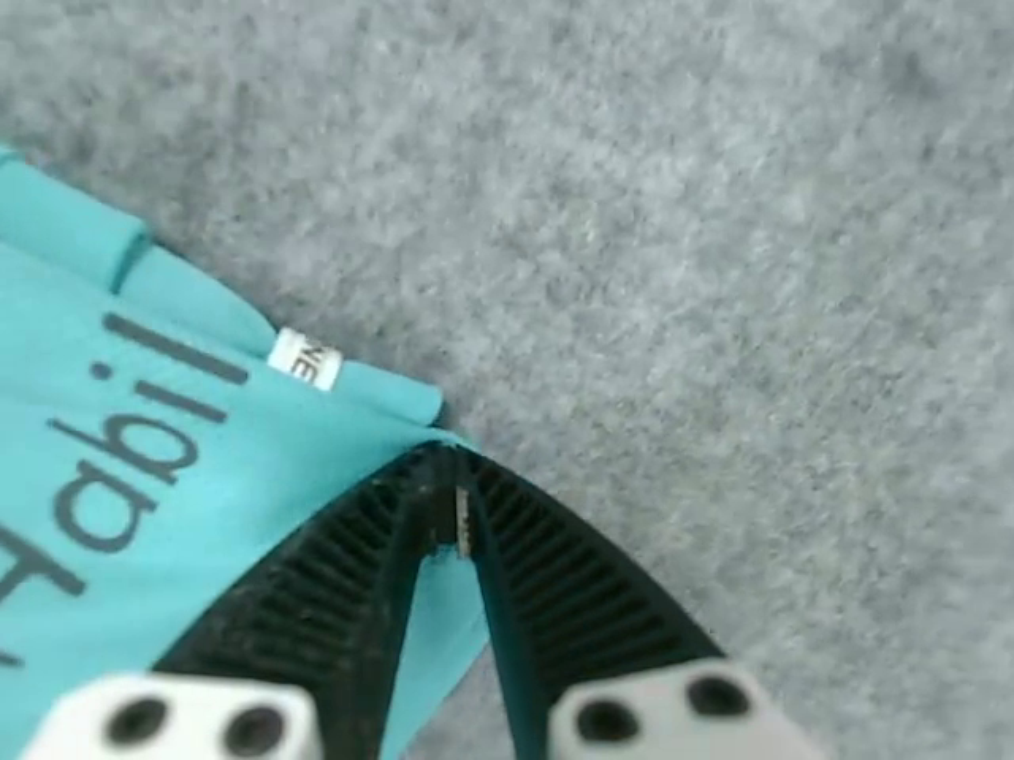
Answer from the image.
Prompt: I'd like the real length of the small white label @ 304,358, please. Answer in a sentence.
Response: I'd put the small white label @ 304,358 at 1.1 cm.

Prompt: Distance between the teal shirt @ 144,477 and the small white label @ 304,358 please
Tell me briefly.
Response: Approximately 3.2 cm.

